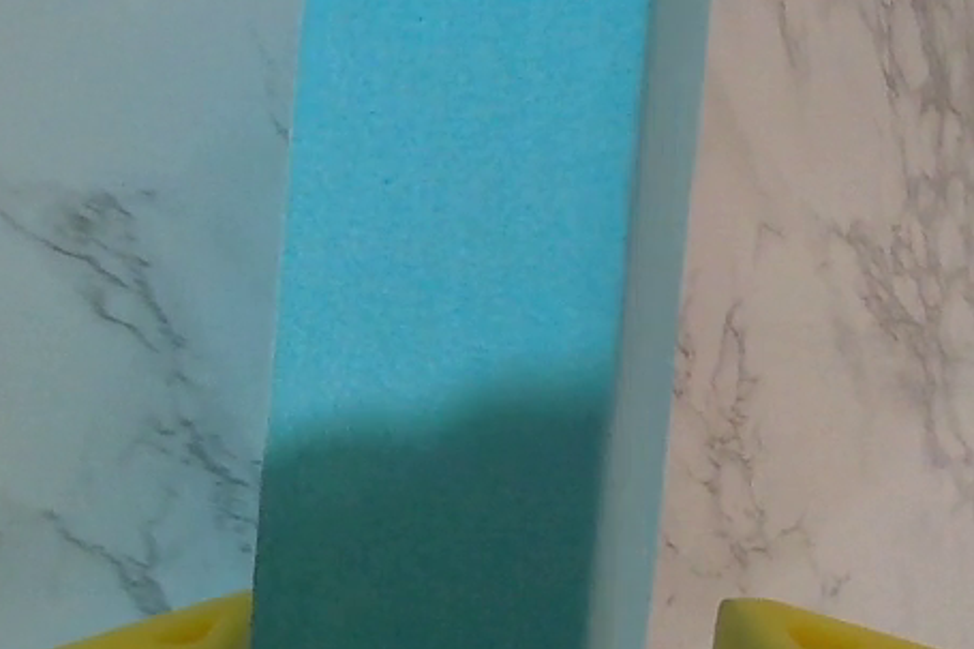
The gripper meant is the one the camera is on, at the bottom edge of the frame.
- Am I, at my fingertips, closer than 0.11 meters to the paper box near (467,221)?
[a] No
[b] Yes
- [b]
